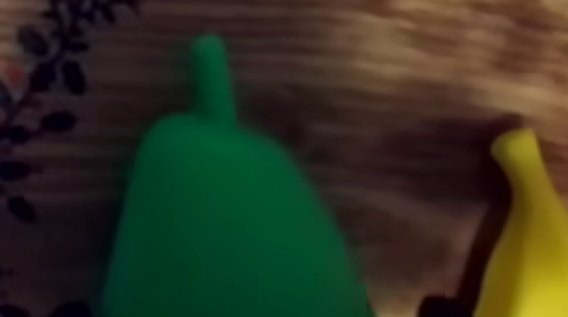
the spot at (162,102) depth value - 137 mm
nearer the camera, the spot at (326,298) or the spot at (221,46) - The spot at (326,298)
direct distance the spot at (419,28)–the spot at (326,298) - 68 mm
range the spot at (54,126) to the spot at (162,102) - 25 mm
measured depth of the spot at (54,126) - 133 mm
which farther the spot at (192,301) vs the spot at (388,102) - The spot at (388,102)
